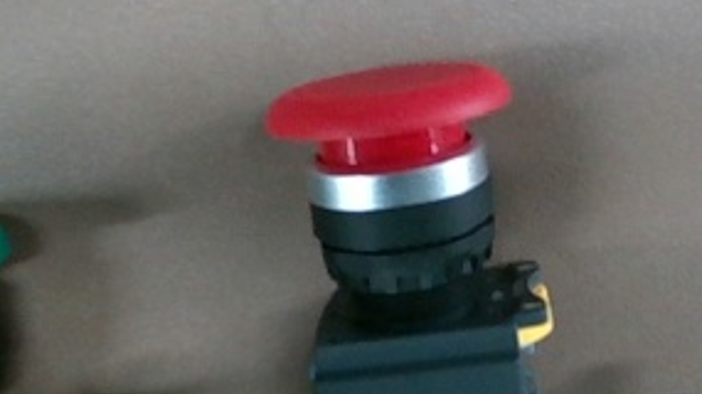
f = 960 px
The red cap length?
0.038 meters
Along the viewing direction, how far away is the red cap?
0.149 meters
